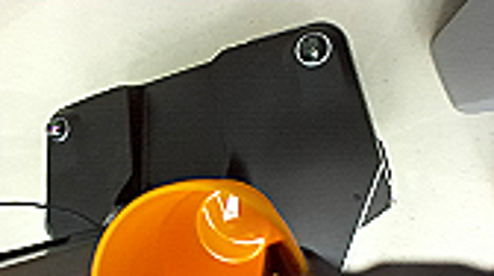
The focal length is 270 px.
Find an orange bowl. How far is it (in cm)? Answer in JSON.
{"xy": [195, 239], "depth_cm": 16.5}
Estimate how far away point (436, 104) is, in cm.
61.3
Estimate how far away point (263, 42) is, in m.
0.454
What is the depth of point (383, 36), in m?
0.648
